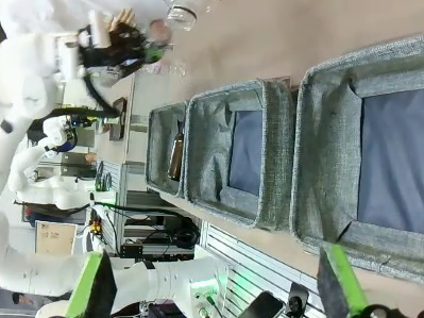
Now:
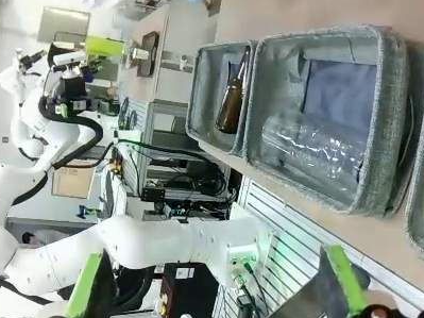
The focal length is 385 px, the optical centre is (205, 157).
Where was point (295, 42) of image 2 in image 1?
[218, 98]
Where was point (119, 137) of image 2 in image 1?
[96, 199]
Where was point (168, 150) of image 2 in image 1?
[143, 209]
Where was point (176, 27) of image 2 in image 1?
[142, 92]
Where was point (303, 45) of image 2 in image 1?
[226, 100]
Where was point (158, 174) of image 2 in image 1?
[136, 233]
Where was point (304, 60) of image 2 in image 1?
[230, 112]
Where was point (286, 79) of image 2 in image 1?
[217, 129]
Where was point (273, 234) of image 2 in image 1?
[230, 268]
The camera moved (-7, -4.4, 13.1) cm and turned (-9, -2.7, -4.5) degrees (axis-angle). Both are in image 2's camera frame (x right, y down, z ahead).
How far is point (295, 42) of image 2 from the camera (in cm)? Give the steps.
Match in image 1: (218, 98)
Lens distortion: too large to triangulate
Estimated depth ≈ 57.8 cm
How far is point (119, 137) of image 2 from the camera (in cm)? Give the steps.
Match in image 1: (96, 199)
Lens distortion: small
Corrected for the turn = (96, 199) rotated by (9, 2.7, 4.5) degrees = (115, 130)
Parallax in y = 130 − 137 = -7 px, too small to triangulate
Estimated depth ≈ 243.0 cm
